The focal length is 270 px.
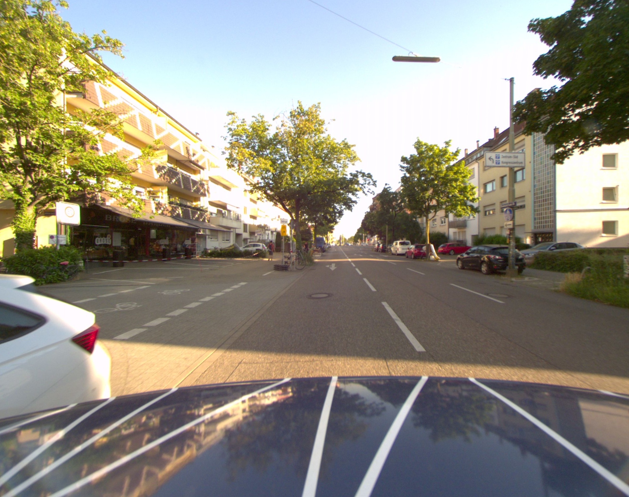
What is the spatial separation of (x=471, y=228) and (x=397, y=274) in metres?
28.3

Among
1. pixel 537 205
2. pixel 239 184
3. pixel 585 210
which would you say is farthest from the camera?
pixel 239 184

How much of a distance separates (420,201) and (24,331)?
25312 millimetres

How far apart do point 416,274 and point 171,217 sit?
18304 mm

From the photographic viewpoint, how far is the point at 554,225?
66.7ft

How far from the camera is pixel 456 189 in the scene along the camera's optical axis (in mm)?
20729

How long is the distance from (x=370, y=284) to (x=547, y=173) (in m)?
22.4

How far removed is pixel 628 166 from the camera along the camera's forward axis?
19.5 m

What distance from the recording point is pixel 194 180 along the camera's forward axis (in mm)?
27323

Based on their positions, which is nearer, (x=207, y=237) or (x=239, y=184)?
(x=207, y=237)

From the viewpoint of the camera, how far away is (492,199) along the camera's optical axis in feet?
95.8

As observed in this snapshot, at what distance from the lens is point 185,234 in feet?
89.7

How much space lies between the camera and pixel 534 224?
896 inches

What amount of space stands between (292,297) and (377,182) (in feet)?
39.9

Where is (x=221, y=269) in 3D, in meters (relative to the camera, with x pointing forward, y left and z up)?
(16.70, 5.57, -1.25)

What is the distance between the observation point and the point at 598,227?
1986 centimetres

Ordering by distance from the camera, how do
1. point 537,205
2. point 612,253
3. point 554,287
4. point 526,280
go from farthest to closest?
point 537,205 > point 612,253 > point 526,280 > point 554,287

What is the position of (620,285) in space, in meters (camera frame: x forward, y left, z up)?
(6.50, -8.17, -0.99)

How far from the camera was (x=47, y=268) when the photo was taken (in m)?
11.2

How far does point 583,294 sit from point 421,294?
4480 mm

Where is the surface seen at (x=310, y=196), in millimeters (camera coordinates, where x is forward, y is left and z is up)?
(19398, 221, 3745)

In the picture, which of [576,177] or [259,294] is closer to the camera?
[259,294]
